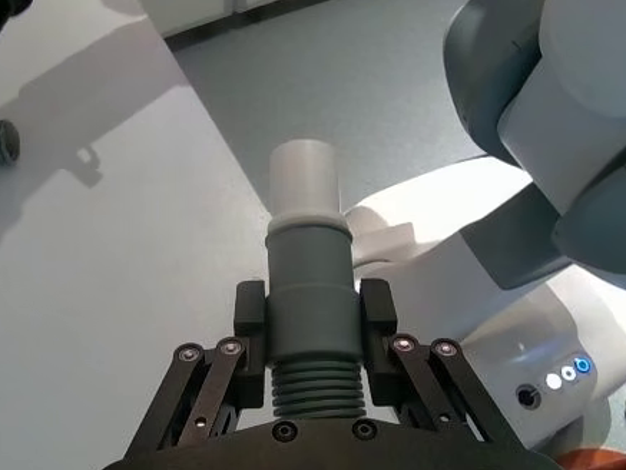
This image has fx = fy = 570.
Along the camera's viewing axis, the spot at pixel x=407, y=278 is 85.5 cm out.
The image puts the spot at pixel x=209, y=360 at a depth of 15.7 cm.
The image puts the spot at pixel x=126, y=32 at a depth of 37.5 cm.
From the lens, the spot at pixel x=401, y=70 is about 174.2 cm away.
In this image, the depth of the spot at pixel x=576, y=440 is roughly 130.0 cm.
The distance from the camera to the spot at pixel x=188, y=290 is 28.0 cm.
